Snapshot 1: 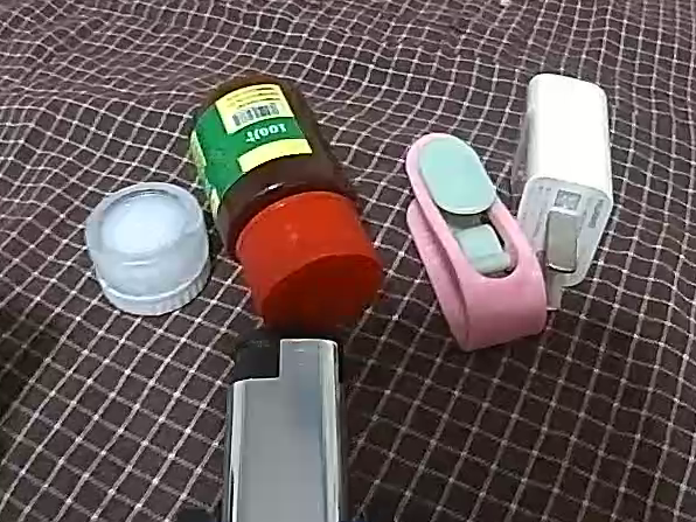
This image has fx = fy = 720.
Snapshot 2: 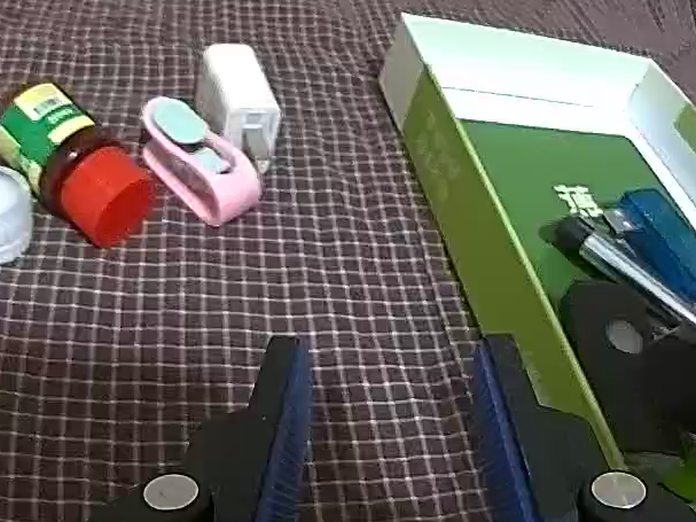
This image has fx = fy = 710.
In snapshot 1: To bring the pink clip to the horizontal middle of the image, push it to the left.
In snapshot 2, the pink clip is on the left.
